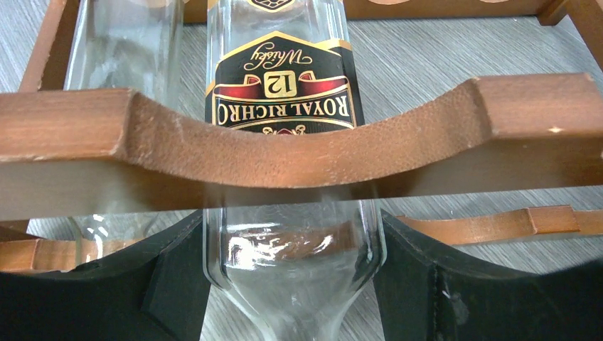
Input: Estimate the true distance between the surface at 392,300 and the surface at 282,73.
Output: about 3.7 inches
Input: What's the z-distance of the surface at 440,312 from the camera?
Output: about 2.8 inches
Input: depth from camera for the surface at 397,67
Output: about 10.5 inches
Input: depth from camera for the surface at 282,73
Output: about 4.7 inches
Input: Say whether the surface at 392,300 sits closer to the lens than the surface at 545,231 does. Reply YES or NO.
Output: YES
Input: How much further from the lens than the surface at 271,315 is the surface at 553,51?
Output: about 6.8 inches
